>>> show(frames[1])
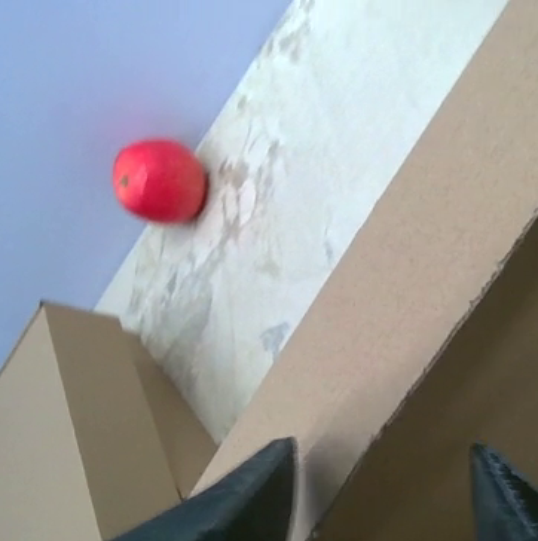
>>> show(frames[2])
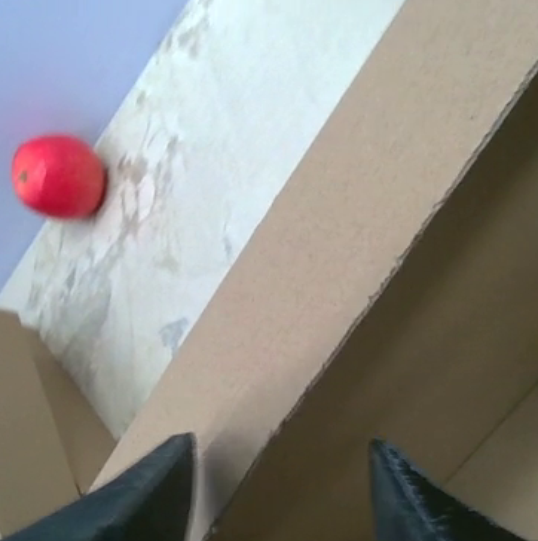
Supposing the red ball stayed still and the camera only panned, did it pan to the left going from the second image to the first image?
yes
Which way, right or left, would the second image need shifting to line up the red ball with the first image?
right
